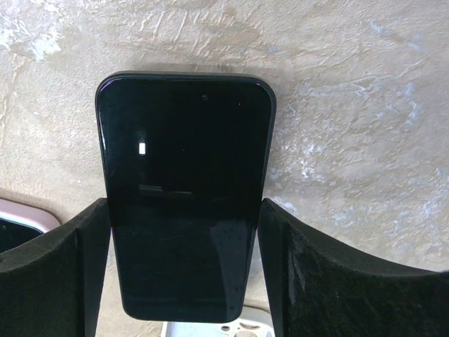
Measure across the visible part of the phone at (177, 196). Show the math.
Physical span ≈ 7.0 cm
Opposite edges: (107, 195), (261, 199)
Span in the image = √((261 − 107)² + (199 − 195)²) = 154 px
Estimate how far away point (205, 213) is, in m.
0.141
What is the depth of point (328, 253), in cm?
8.2
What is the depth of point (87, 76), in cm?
13.6
